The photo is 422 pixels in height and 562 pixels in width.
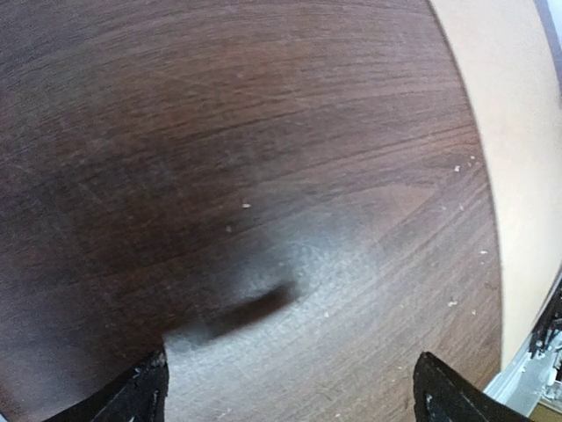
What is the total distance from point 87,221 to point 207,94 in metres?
0.059

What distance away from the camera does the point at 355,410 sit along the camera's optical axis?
0.489 feet

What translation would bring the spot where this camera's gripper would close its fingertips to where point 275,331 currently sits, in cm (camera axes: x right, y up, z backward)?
(-0.7, 0.7, -2.4)

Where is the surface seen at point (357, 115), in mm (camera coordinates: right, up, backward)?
(30, 45, -120)

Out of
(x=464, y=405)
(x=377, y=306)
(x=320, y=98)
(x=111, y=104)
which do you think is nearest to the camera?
(x=464, y=405)

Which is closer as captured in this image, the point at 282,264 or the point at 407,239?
the point at 282,264

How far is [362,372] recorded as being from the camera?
0.476 feet

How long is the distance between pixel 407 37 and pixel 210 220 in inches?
5.35

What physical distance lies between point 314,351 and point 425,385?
5.7 cm

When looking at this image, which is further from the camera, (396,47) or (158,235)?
(396,47)

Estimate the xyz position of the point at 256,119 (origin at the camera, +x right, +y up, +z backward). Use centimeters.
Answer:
(-1.1, 3.6, -10.2)

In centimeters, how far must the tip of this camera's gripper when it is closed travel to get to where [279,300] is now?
3.1

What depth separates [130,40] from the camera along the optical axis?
7.8 cm

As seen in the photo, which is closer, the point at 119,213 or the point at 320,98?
the point at 119,213

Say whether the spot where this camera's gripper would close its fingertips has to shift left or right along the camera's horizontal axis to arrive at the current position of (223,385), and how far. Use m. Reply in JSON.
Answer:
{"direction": "left", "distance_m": 0.028}

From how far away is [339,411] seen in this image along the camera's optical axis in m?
0.143

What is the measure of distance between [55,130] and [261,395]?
0.134 m

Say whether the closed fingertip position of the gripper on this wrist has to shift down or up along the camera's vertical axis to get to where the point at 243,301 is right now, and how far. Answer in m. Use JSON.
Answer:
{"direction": "up", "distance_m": 0.022}

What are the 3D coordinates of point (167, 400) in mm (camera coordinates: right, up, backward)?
(-50, -74, -100)

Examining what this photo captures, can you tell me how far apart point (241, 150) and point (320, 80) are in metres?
0.045

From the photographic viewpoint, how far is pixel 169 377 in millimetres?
99

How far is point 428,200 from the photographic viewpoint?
0.148m

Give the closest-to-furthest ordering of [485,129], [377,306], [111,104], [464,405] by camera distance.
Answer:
[464,405] < [111,104] < [377,306] < [485,129]

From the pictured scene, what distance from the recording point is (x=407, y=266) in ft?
0.481

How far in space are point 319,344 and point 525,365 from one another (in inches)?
17.81

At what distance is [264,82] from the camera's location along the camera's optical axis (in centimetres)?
10.1

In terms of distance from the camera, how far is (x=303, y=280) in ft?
0.391
